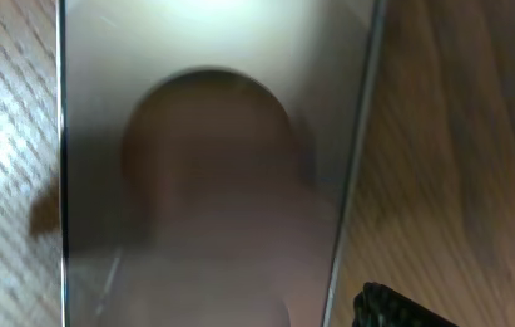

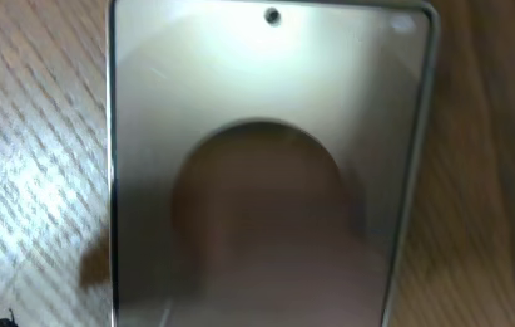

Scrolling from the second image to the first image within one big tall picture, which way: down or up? down
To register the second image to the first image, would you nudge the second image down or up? up
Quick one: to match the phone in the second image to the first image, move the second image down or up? up
